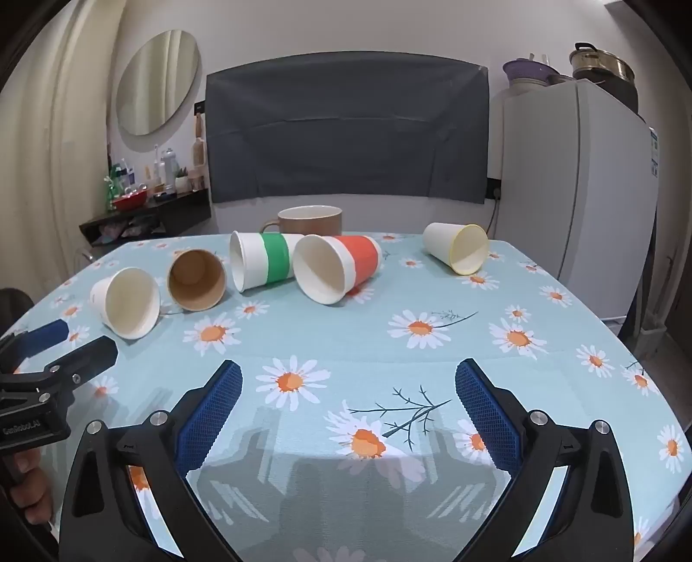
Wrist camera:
### Would it be a mistake to describe the orange-banded paper cup at (330, 266) as being to the right of the small white cup at (462, 247) in this photo? Return JSON.
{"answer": "yes"}

### Moving from the orange-banded paper cup at (330, 266) to the small white cup at (462, 247), does the horizontal pixel coordinate increase? Return JSON.
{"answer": "yes"}

